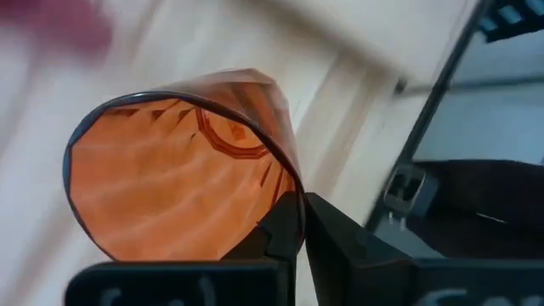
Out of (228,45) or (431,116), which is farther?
(431,116)

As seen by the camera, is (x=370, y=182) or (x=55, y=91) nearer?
(x=55, y=91)

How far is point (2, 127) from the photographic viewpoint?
23.3 cm

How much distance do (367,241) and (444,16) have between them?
32.7 centimetres

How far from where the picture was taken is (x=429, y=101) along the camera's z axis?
1.174 ft

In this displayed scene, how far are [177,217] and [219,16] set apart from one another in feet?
0.73

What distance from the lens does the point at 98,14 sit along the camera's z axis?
24.3cm

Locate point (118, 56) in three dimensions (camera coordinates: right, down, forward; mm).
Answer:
(-144, -91, 251)

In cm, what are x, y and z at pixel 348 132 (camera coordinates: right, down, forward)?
(8.8, -2.8, 32.9)

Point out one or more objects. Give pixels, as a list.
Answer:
- orange-red translucent cup [179,171]

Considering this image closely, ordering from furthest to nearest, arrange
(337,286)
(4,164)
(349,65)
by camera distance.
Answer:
(349,65) > (4,164) > (337,286)

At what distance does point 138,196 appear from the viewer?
0.400 feet

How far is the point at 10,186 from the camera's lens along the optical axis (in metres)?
0.24

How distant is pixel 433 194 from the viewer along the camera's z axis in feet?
1.02

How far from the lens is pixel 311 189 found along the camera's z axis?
324 millimetres

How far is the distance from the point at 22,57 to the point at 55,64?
24 millimetres

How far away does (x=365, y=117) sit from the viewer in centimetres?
33.3

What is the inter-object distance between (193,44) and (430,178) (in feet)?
0.95
